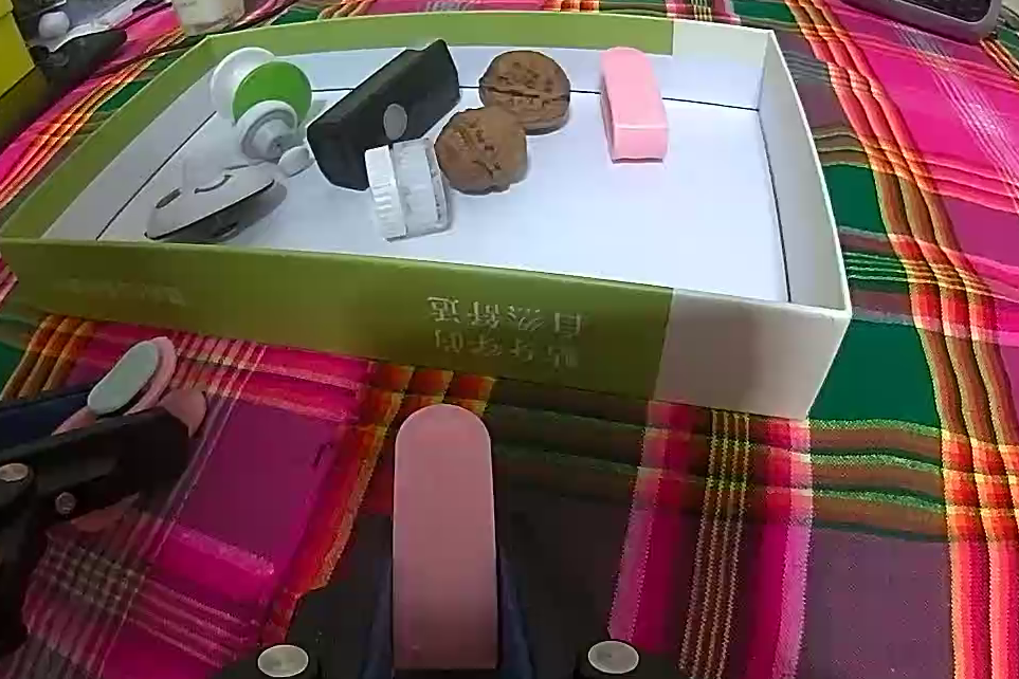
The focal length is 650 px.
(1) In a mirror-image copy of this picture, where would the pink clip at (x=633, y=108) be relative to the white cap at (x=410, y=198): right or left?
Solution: left
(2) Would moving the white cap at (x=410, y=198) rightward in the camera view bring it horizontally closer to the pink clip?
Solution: yes
